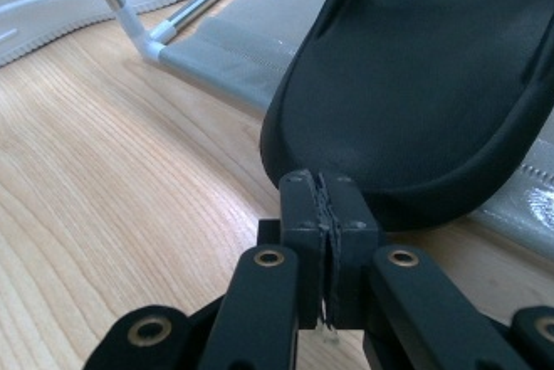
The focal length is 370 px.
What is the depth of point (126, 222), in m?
0.17
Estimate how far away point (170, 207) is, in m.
0.17
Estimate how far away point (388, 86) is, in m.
0.12
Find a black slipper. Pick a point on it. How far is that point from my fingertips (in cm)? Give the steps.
Where the fingertips would meet: at (313, 202), depth ≈ 11.2 cm
Black slipper: at (422, 84), depth ≈ 12.6 cm
Ahead = object depth - fingertip depth = 12.6 - 11.2 = 1.4 cm
Right of the fingertips ≈ 3.9 cm
Down from the fingertips ≈ -4.0 cm
Total distance = sqrt(ahead^2 + right^2 + down^2) = sqrt(1.4^2 + 3.9^2 + (-4.0)^2) = 5.8 cm
